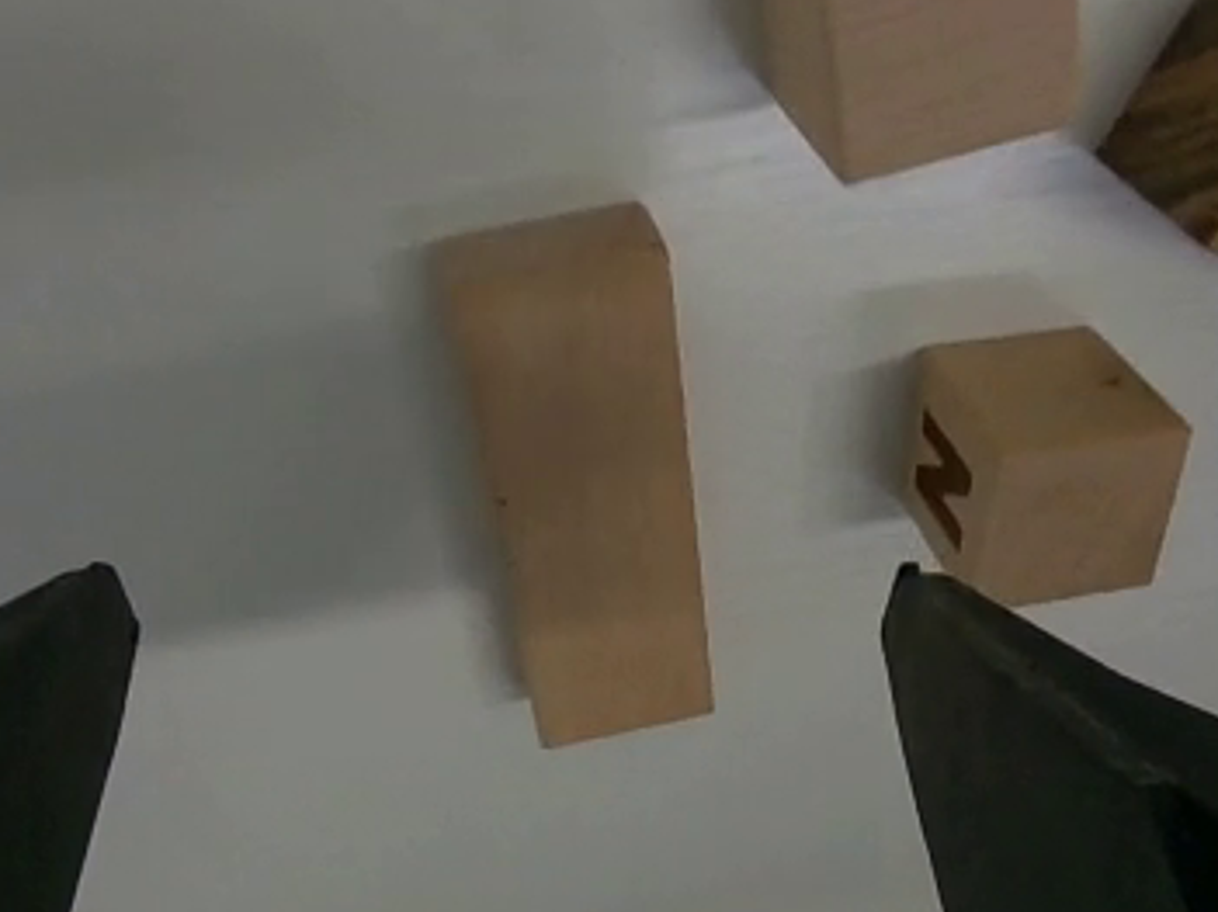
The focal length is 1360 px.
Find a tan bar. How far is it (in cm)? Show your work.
Pixel: (574, 466)
Edges: (488, 495), (688, 455)
Span in the image = sqrt((688 - 488)^2 + (495 - 455)^2) = 204 px
Physical span: about 3.0 cm
Distance = focal length * physical span / span in the image = 1360 * 3.0 / 204 = 20.0 cm
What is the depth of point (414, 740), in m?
0.240
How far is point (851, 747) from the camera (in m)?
0.259
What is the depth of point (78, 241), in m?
0.179
